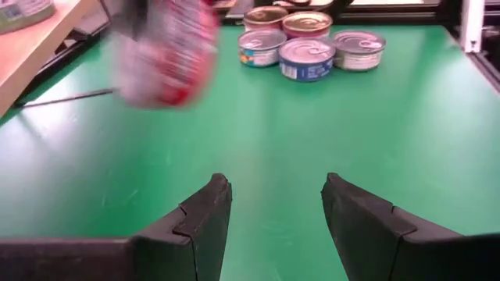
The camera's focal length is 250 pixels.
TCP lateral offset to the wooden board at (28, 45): Left: 18 centimetres
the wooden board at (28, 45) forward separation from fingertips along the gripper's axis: 11 centimetres
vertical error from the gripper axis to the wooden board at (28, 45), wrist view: Up: 6 centimetres
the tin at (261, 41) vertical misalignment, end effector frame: Up: 7 centimetres
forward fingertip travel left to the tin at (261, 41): 36 centimetres
